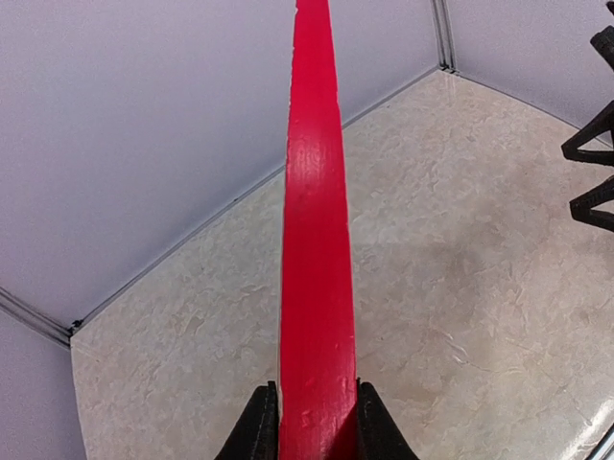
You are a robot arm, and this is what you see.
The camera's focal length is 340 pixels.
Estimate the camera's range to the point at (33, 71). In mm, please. 367 millimeters.
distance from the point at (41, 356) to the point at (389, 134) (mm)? 878 millimeters.
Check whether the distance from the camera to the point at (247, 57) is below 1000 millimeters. Yes.
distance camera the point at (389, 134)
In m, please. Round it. 0.65 meters.
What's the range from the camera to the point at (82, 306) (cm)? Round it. 64 centimeters.
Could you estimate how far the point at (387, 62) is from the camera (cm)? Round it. 70 centimeters.
